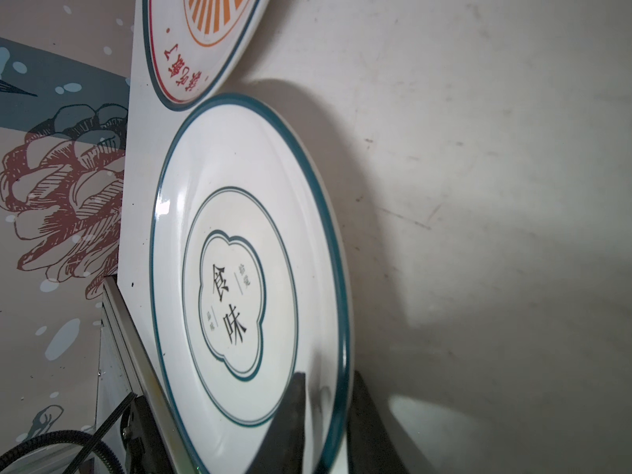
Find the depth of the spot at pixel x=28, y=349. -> Close to 15.6 inches.
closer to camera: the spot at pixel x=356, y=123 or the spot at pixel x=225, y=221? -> Pretty sure it's the spot at pixel x=356, y=123.
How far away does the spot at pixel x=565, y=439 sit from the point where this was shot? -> Estimated at 2.2 inches.
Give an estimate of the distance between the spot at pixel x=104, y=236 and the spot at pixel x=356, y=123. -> Straight line: 17.9 inches.
